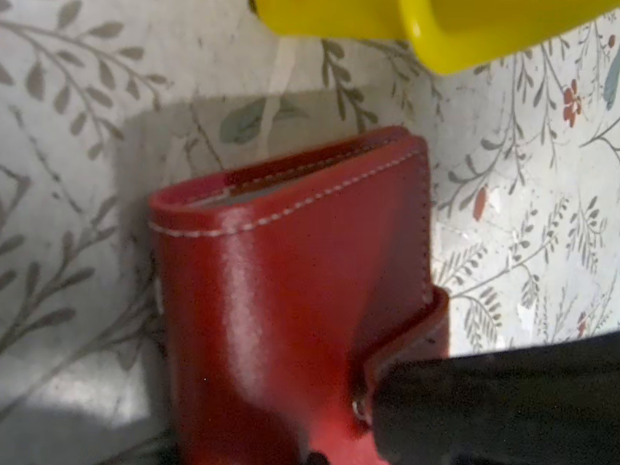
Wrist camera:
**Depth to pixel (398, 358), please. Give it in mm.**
104 millimetres

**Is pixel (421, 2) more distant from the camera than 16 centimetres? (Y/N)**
N

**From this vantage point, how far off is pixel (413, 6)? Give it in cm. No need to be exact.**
6 centimetres

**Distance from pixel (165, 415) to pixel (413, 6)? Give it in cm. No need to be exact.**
8 centimetres

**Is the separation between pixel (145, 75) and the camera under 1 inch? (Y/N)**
N

